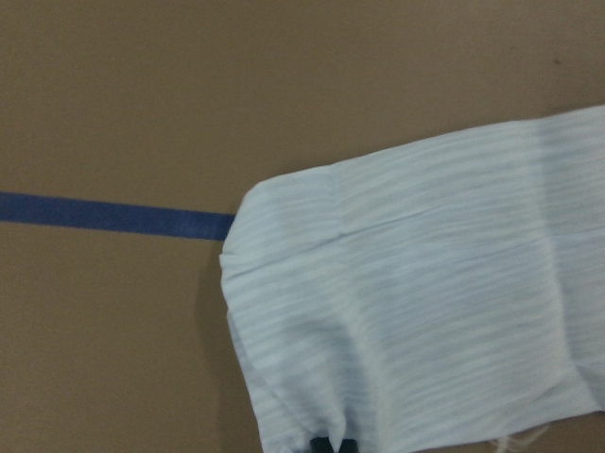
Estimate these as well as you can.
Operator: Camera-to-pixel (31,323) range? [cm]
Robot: Approximately 15 cm.
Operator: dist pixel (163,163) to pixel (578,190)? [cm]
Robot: Approximately 17 cm.
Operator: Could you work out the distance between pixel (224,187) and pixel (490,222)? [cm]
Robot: Approximately 11 cm.
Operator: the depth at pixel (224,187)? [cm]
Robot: Approximately 16 cm.
